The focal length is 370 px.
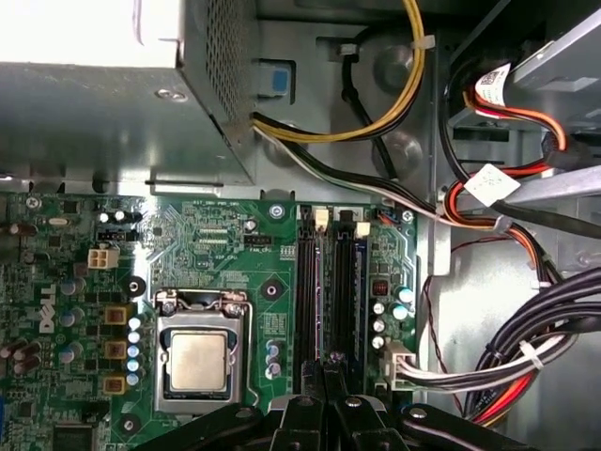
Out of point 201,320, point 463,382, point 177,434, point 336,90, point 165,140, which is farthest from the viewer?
point 336,90

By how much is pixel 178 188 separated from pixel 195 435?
14.8 centimetres

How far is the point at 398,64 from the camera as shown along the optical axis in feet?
0.724

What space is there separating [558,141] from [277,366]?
6.38 inches

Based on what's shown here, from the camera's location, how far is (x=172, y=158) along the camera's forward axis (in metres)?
0.144

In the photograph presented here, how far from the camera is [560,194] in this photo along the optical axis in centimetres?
11.6

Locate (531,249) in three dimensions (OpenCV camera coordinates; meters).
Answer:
(0.111, 0.009, 0.177)

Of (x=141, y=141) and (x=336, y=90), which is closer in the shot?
(x=141, y=141)

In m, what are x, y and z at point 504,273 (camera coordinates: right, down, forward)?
(0.125, 0.026, 0.226)

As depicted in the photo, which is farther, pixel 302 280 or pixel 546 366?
pixel 546 366

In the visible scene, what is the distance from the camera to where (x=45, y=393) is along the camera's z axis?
0.652 feet

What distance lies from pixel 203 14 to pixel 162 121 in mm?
29

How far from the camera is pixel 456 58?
0.205 metres

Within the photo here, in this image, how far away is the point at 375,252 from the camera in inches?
8.16

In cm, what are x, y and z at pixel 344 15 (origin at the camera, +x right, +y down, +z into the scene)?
(2.6, -12.4, 21.3)

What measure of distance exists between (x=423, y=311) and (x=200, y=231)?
0.135m

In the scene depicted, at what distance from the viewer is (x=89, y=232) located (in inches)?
7.94

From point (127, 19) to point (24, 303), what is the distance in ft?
0.643

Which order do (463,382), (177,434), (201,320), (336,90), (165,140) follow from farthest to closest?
(336,90), (201,320), (463,382), (165,140), (177,434)

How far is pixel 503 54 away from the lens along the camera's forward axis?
147 millimetres

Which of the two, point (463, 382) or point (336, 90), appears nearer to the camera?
point (463, 382)

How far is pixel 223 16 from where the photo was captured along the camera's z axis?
0.339ft

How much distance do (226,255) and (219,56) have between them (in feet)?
0.402
